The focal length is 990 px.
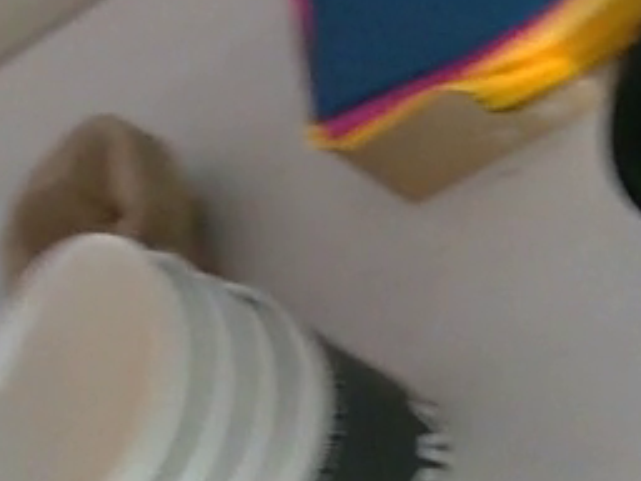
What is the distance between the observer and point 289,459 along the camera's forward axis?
11.45 inches

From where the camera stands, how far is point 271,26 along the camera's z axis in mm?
550

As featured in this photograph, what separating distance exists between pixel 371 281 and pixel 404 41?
4.27 inches

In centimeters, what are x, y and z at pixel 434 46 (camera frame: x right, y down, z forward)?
(4.2, -7.0, 36.9)

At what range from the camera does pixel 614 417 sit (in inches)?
13.21

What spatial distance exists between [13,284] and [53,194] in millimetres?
51

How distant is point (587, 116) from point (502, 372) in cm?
10.6

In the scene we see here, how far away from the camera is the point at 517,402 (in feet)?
1.20

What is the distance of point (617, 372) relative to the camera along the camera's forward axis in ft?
1.12

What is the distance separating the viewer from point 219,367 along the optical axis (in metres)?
0.27

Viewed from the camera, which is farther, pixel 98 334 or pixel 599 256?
pixel 599 256

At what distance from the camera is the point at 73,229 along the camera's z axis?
1.740ft

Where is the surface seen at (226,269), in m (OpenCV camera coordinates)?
(-0.047, 0.015, 0.505)

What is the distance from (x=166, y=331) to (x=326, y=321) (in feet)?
0.62

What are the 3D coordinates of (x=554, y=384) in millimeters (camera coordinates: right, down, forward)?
(87, 53, 356)

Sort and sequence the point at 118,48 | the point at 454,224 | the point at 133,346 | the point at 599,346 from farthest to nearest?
1. the point at 118,48
2. the point at 454,224
3. the point at 599,346
4. the point at 133,346

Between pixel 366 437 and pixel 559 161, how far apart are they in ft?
0.47

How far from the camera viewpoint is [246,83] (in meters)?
0.55

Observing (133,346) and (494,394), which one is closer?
(133,346)

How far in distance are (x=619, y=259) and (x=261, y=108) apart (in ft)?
0.77

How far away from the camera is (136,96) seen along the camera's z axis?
62.1 centimetres

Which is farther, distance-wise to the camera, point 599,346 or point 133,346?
point 599,346

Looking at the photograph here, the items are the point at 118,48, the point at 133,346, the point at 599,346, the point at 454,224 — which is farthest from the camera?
the point at 118,48
